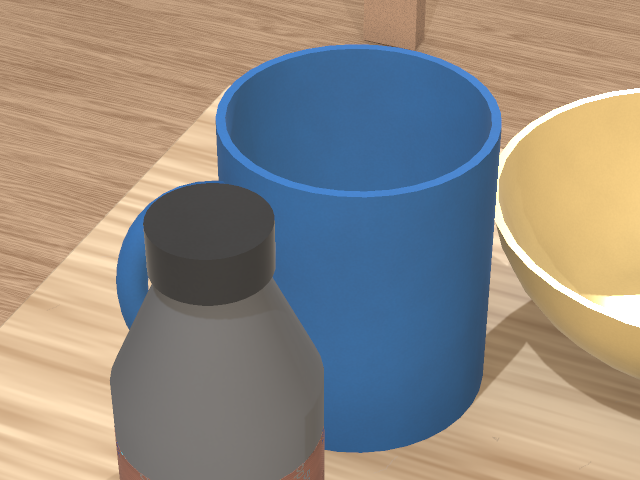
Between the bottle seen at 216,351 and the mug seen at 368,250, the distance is 11.6 cm.
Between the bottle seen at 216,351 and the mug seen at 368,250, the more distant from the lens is the mug.
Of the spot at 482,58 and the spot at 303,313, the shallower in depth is the spot at 303,313.
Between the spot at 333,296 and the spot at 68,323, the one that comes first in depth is the spot at 333,296.
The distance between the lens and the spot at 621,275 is 59.6 cm.
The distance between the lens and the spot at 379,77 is 54.1 cm.
